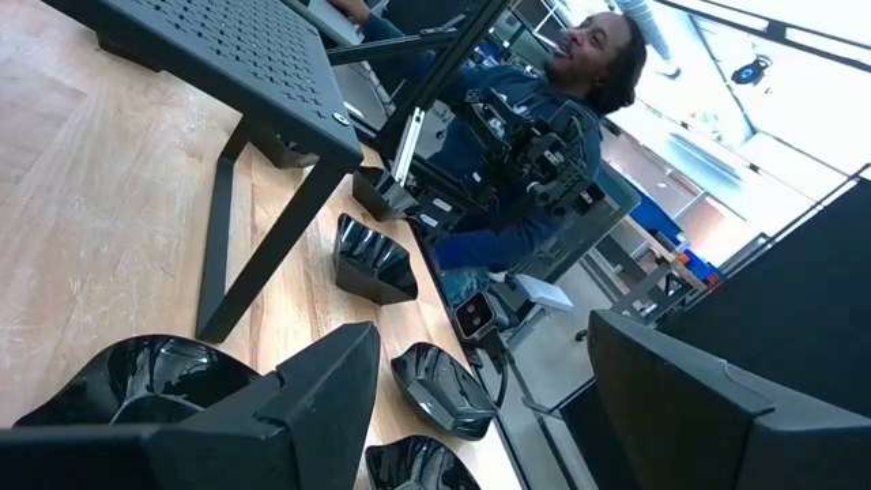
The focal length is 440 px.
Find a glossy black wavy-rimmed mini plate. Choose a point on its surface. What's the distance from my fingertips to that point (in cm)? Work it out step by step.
Where the fingertips would meet: at (480, 326), depth ≈ 11.0 cm
Glossy black wavy-rimmed mini plate: at (449, 399), depth ≈ 35.2 cm
Ahead = object depth - fingertip depth = 35.2 - 11.0 = 24.2 cm
Right of the fingertips ≈ -0.2 cm
Down from the fingertips ≈ 10.1 cm
Total distance = sqrt(ahead^2 + right^2 + down^2) = sqrt(24.2^2 + (-0.2)^2 + 10.1^2) = 26.2 cm
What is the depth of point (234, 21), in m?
0.232
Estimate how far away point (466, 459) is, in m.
0.350
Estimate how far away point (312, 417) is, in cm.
6.6
